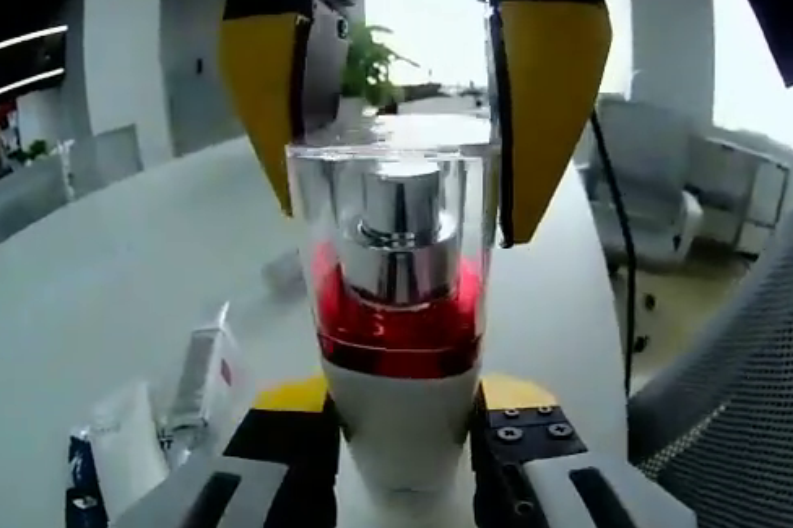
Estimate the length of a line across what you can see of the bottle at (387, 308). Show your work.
Actual span ≈ 3.5 cm
Endpoints: (312, 308), (481, 308)
Span in pixels = 481 - 312 = 169 px
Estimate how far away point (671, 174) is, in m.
1.094
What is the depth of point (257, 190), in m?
0.566
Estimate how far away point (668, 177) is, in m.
1.107
